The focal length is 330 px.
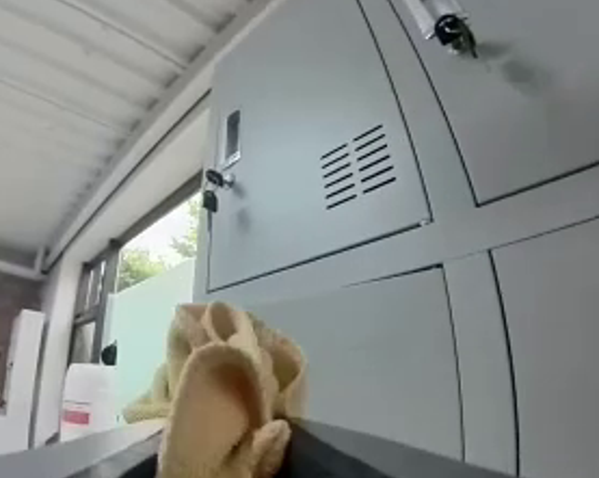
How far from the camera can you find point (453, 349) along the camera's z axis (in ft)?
0.626

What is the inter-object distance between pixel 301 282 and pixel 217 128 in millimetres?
320

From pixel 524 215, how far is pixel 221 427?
0.666 ft

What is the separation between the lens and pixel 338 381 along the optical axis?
0.229m

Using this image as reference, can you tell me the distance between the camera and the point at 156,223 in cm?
242.0

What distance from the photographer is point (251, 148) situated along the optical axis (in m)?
0.406

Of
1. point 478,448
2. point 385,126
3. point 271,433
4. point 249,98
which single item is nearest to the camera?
point 271,433

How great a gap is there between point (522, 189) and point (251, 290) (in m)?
0.244

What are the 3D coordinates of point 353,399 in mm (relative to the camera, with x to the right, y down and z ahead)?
(41, 111, 217)

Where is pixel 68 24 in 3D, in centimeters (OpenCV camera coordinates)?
(-116.1, -117.0, 128.3)

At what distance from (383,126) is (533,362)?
209mm

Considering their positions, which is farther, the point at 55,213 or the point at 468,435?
the point at 55,213

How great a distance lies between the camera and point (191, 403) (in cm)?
8.0

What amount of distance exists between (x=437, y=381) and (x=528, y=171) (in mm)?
142

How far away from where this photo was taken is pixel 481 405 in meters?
0.169

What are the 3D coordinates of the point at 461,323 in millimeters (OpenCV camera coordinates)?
(101, 50, 193)

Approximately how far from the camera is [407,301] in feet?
0.720

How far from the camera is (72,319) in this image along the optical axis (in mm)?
3136

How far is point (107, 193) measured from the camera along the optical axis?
2376mm

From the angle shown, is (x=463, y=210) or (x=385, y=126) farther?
(x=385, y=126)

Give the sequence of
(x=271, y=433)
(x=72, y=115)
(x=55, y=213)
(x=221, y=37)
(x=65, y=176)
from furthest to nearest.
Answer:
(x=55, y=213) > (x=65, y=176) > (x=72, y=115) > (x=221, y=37) > (x=271, y=433)

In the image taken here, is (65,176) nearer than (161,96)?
No

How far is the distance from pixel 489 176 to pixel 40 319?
13.373 ft
